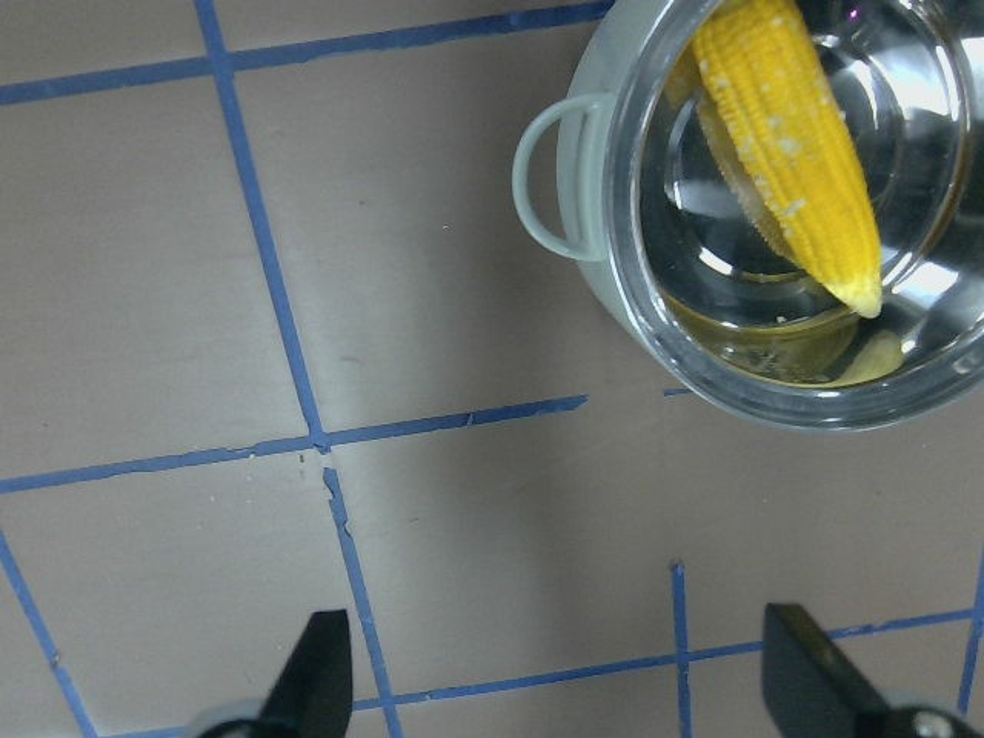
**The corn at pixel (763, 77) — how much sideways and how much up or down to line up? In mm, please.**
right: 108mm / up: 172mm

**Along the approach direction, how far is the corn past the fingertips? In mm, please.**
approximately 188mm

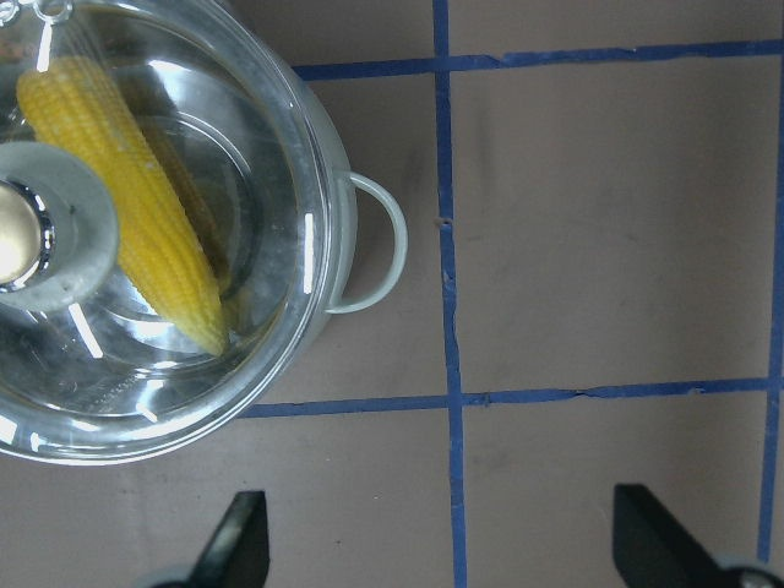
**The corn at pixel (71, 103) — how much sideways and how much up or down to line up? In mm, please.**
left: 180mm / up: 141mm

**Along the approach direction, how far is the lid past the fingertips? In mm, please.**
approximately 165mm

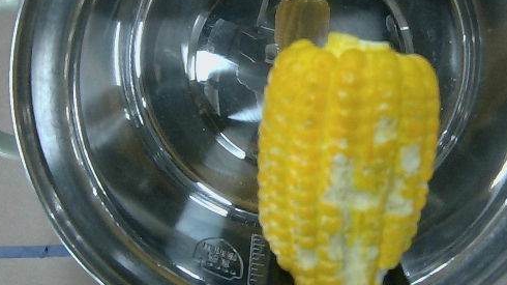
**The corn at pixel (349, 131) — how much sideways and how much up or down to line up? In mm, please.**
right: 2mm / up: 54mm

